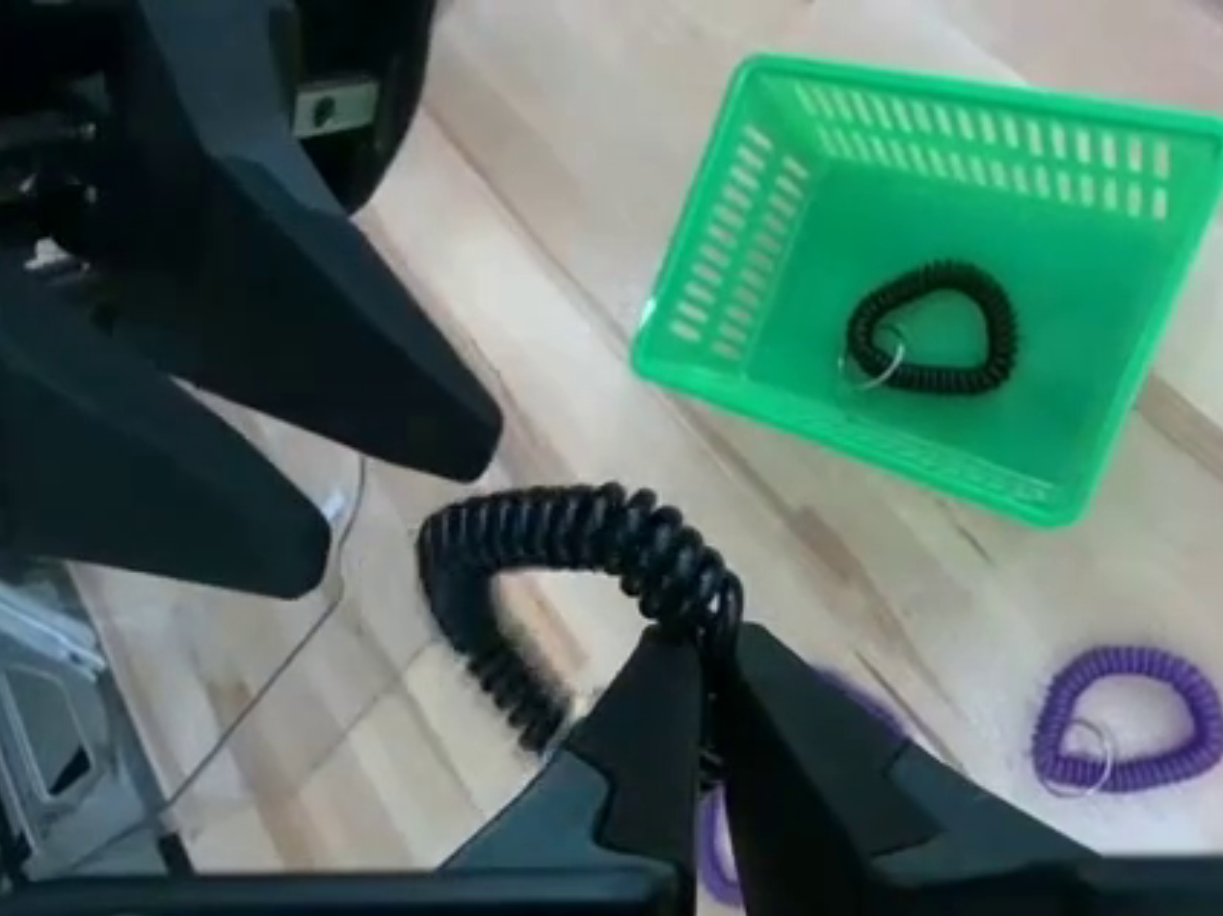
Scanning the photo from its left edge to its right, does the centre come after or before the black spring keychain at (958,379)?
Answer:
before
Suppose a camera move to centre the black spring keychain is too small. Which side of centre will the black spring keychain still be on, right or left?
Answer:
right
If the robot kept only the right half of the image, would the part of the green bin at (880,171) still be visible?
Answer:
yes
